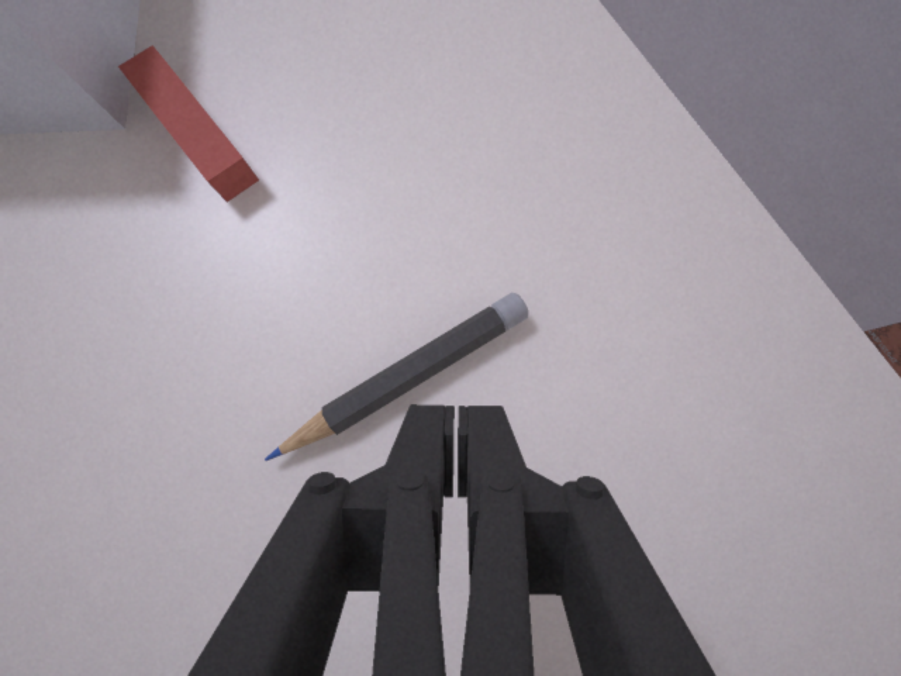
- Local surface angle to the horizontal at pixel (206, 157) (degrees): 0°
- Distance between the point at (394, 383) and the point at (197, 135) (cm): 11.4 cm
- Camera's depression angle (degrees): 78°
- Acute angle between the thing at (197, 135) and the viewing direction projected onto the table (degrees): 40°
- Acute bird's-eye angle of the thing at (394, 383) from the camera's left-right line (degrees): 32°
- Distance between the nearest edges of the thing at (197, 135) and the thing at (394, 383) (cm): 8.8 cm
